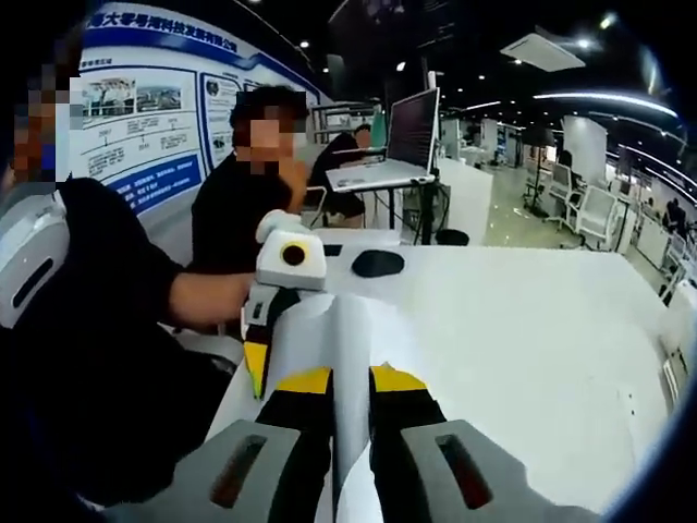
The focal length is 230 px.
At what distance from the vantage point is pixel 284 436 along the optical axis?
5.2 centimetres

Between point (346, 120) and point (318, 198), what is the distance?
11.782 ft

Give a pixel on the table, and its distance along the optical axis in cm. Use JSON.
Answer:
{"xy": [523, 327], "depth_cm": 27.7}

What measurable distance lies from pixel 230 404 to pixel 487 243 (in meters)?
2.66

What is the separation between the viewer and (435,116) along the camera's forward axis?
449mm

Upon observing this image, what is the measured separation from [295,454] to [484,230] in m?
2.20

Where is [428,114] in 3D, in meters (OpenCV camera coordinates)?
(0.204, -0.387, 0.476)

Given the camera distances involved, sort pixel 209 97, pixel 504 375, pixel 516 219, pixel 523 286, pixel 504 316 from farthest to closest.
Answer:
pixel 516 219 > pixel 209 97 > pixel 523 286 > pixel 504 316 > pixel 504 375

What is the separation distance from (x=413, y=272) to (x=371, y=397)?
1.192 ft

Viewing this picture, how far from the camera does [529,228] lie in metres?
2.51

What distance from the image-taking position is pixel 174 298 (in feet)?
1.07

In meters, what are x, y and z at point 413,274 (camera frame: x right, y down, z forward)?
(0.121, 0.018, 0.423)

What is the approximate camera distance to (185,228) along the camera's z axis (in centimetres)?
133.2

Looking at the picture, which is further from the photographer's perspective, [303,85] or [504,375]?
[303,85]

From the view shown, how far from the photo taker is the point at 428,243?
810 millimetres

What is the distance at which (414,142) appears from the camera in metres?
0.57

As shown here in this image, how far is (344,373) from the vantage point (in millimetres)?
94

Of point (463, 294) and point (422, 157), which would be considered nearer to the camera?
point (463, 294)
